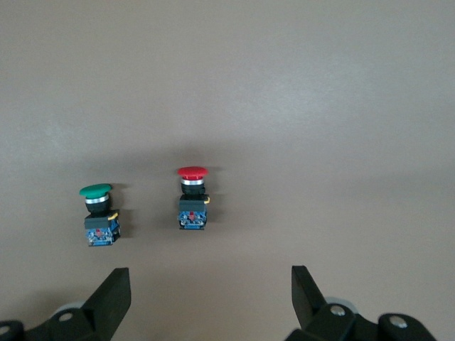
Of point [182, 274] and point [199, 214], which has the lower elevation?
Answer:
Point [182, 274]
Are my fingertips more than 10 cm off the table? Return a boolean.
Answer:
True
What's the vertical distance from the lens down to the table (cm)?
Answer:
Roughly 36.3 cm
